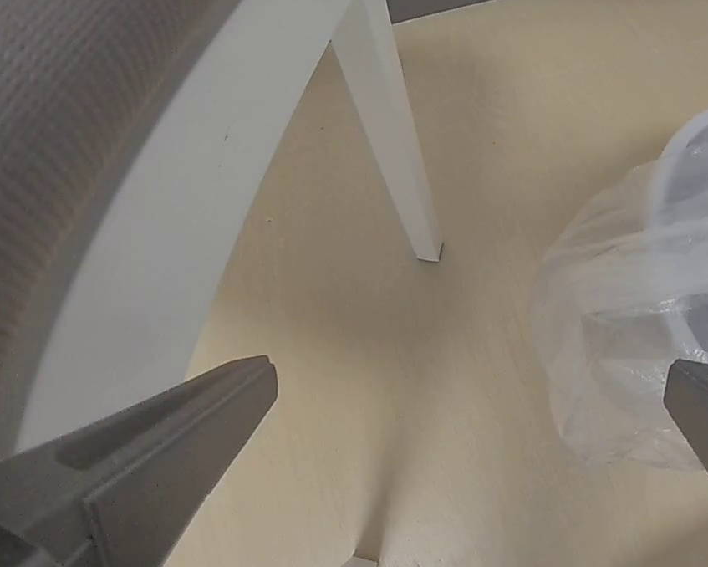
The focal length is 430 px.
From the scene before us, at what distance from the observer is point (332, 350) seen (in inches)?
18.94

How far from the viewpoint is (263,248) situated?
0.541 metres

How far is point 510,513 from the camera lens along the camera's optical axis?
1.273 ft

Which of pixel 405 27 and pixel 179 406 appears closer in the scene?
pixel 179 406

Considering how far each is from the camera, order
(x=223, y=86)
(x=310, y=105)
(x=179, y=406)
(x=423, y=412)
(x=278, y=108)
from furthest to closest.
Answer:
(x=310, y=105), (x=423, y=412), (x=278, y=108), (x=223, y=86), (x=179, y=406)

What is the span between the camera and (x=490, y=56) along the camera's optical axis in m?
0.539

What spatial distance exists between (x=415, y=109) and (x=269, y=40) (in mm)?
466

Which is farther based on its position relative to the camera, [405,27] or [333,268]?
[405,27]

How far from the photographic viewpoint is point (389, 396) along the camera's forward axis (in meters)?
0.451

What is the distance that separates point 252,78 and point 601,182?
46.5cm

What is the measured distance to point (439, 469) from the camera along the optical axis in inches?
16.47

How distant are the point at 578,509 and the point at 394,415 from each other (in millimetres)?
199

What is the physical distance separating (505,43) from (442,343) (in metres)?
0.439

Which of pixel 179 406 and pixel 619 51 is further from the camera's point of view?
pixel 619 51

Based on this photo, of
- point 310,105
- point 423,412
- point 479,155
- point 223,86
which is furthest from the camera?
point 310,105

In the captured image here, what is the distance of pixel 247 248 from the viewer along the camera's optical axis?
0.547 meters

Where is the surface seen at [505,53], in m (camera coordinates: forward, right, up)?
(0.534, 0.211, 0.328)

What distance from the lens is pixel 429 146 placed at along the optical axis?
52.3 cm

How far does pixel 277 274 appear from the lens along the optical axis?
0.526m

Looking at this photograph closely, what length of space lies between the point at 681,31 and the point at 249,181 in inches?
28.29

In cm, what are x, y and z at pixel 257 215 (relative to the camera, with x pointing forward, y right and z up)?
(55.8, -12.4, 8.3)

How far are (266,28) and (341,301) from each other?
389 millimetres

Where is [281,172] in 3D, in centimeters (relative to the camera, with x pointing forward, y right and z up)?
(56.8, -9.9, 14.2)
